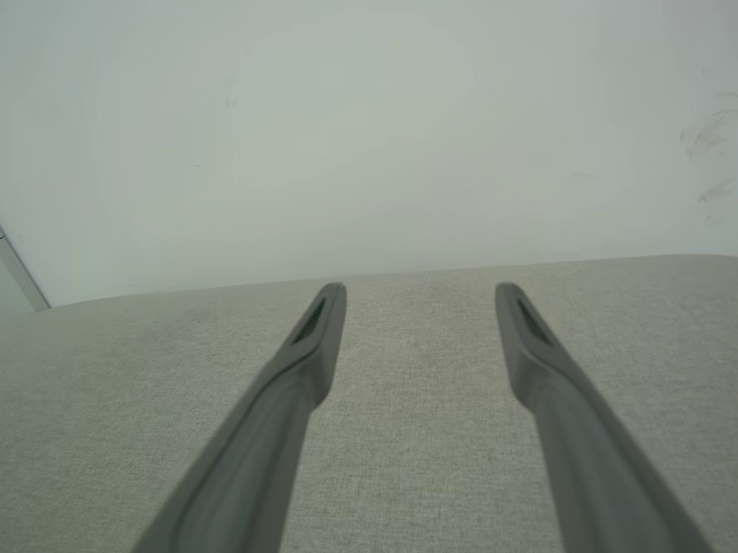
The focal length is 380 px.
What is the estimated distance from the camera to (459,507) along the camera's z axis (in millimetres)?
204

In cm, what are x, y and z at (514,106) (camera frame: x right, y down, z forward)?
(21.7, -25.5, 53.6)

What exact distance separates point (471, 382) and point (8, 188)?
3.416 feet

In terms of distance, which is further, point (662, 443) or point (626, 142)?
point (626, 142)

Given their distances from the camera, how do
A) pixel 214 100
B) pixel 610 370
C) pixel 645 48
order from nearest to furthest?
pixel 610 370, pixel 645 48, pixel 214 100

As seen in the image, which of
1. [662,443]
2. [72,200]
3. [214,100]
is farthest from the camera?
[72,200]

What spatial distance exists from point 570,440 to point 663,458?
20.6 centimetres

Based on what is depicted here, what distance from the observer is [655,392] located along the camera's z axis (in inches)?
9.33

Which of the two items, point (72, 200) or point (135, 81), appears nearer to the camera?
point (135, 81)

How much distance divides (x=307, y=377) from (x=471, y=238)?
59.6cm

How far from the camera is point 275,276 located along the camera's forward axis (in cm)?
77.0

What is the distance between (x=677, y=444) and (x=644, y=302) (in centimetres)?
17.2

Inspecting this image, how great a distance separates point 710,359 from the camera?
251 millimetres

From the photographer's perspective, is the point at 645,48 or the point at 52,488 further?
the point at 645,48

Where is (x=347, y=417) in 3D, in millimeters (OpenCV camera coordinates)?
(-15, 102, 278)

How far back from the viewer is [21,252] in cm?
92.7

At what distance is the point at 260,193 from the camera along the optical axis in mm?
699

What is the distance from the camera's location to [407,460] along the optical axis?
236 millimetres

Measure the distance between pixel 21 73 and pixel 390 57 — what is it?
0.676 meters

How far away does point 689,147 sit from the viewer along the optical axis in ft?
1.631

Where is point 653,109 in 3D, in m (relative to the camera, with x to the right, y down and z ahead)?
(0.411, -0.244, 0.490)

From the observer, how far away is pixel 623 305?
33.7 cm

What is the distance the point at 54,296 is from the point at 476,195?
1013 millimetres
